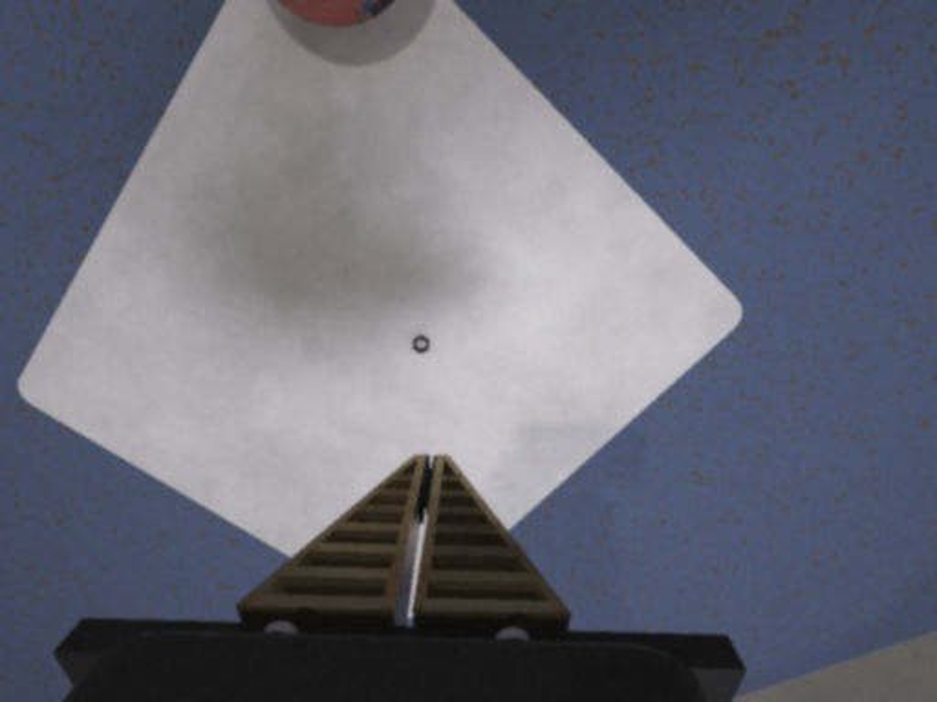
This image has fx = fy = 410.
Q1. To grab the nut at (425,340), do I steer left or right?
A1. Left

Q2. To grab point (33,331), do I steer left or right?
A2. Left

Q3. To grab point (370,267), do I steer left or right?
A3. Left

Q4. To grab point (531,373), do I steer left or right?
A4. Right

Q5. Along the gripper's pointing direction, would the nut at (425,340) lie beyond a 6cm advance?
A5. Yes

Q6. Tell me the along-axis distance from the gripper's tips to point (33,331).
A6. 135mm

